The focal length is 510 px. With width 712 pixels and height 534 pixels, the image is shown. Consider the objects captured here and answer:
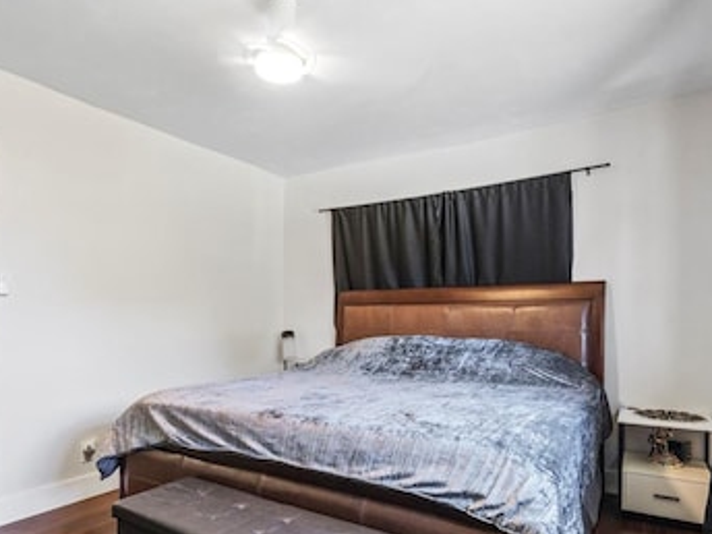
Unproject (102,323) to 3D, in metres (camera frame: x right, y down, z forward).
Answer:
(-1.68, 0.38, 3.23)

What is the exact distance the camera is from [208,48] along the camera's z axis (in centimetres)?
253

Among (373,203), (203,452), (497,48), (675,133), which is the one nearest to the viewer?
(203,452)

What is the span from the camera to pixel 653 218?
340 centimetres

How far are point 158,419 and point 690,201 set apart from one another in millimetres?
3316

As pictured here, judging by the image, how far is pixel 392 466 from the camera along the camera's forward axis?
1754mm

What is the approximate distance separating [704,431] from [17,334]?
3812mm

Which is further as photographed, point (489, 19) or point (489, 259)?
point (489, 259)

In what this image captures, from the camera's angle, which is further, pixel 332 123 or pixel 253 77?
pixel 332 123

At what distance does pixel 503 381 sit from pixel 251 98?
2283 millimetres

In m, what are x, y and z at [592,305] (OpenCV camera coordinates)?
(1.50, 0.25, 3.43)

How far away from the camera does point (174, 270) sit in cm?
377

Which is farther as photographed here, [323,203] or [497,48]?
[323,203]

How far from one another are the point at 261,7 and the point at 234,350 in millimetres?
2865

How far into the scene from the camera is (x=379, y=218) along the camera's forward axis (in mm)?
4318

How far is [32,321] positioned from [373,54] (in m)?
2.43

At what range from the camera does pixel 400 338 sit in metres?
3.61

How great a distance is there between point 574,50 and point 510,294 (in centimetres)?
159

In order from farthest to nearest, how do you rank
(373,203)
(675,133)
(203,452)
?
(373,203), (675,133), (203,452)

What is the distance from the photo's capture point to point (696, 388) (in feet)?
10.6

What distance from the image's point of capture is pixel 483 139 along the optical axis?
402 cm

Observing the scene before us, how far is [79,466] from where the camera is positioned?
3.02 meters

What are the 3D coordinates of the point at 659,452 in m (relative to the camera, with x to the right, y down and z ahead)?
(1.72, 1.07, 3.07)
